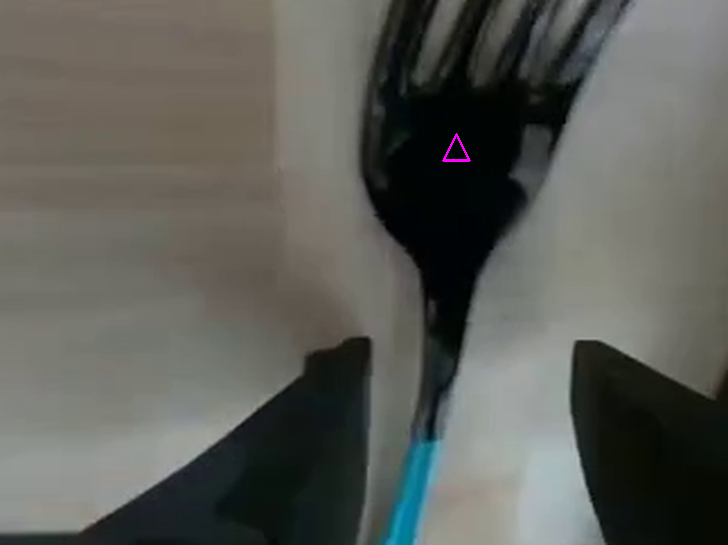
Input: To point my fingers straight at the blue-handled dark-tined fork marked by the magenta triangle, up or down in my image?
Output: up
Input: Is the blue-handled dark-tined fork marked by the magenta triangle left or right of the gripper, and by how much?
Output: 0.006 m to the left
